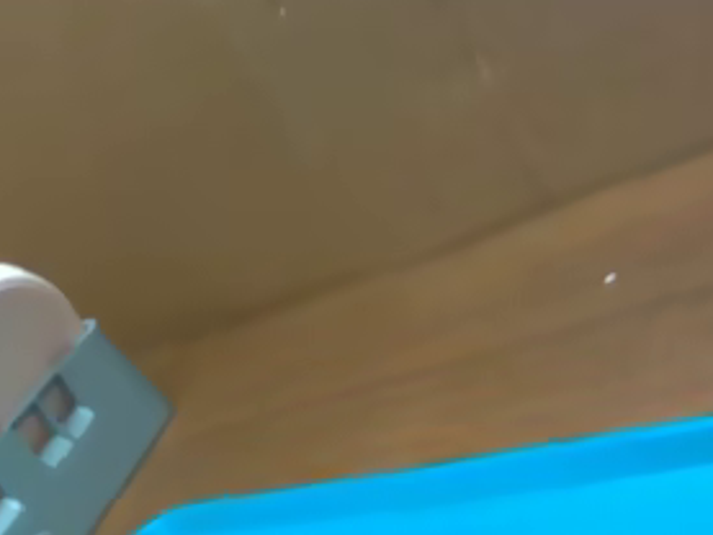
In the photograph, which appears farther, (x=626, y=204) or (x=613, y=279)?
(x=626, y=204)

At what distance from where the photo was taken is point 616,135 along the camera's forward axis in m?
0.613

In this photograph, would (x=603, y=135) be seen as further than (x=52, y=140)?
No

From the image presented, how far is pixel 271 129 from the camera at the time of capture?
0.666 metres

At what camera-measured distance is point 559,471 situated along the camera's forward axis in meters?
0.404

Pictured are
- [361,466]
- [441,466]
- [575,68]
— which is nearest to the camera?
[441,466]

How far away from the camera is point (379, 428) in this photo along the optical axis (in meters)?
0.522

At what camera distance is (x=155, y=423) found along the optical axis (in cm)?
67.0

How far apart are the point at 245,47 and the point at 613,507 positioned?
16.47 inches

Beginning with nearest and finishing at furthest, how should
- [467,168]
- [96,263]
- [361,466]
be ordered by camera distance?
[361,466] < [467,168] < [96,263]

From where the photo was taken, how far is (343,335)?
0.654 meters

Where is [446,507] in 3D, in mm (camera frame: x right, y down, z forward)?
(44, 121, 429)

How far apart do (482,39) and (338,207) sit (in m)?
0.176

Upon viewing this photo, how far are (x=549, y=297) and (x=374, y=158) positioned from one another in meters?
0.185

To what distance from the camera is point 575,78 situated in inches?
23.50

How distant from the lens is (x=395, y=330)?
2.021 ft

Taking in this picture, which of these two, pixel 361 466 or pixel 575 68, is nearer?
pixel 361 466

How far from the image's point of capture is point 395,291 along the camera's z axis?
0.669m

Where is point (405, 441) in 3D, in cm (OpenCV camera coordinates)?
(2.7, 10.2, 49.6)

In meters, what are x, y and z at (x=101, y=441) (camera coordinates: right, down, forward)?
(-0.197, 0.134, 0.620)

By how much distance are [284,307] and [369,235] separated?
0.114m

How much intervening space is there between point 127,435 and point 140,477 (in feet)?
0.119

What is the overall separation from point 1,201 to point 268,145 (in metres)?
0.296
